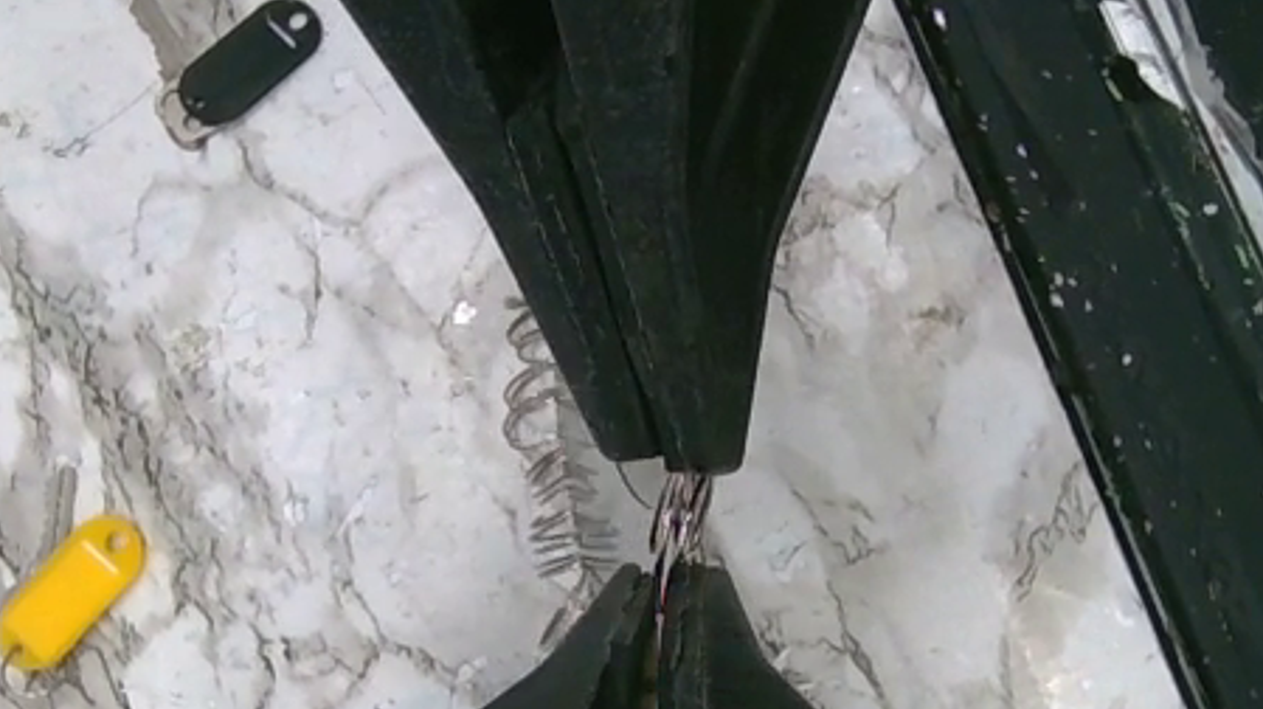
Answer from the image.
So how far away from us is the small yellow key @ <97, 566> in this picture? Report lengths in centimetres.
About 30.6cm

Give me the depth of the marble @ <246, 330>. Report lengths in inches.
About 12.6in

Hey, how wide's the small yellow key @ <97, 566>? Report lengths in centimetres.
About 2.2cm

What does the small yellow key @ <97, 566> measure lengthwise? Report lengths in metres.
About 0.049m

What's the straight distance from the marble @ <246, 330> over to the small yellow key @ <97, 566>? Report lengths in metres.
About 0.078m

